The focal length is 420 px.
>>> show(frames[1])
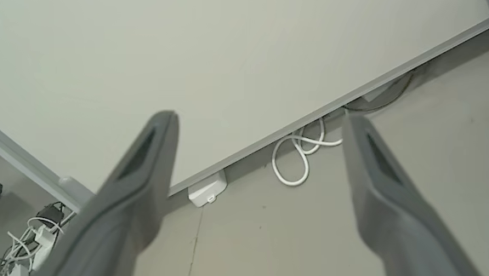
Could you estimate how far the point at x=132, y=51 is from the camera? about 77.8 centimeters
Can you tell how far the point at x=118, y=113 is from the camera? about 87.3 centimeters
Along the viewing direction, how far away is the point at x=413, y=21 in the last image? about 72.2 centimeters
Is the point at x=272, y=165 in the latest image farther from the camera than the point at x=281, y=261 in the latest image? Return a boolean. true
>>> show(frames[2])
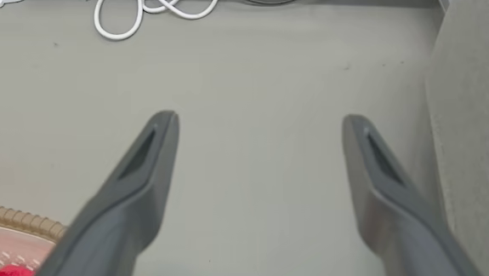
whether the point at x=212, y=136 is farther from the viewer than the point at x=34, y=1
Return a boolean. false
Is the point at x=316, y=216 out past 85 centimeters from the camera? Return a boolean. false
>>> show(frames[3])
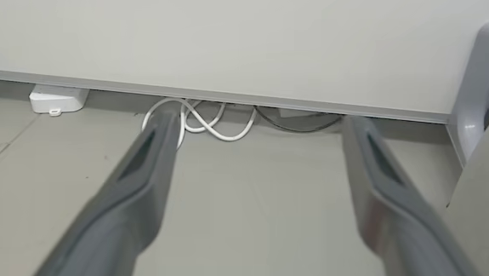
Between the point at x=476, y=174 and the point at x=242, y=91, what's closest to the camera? the point at x=476, y=174
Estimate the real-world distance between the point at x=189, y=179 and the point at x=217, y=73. about 17.7 centimeters
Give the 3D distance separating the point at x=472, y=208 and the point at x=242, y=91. about 42.3 centimeters
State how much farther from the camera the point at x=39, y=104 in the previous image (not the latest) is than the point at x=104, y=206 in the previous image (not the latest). about 47.4 centimeters
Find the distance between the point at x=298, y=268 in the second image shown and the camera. about 40.7 centimeters
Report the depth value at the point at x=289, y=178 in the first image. about 89.5 centimeters
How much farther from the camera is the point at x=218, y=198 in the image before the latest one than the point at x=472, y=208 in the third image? 9.9 centimeters
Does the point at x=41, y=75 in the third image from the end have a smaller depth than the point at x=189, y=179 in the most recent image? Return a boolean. false
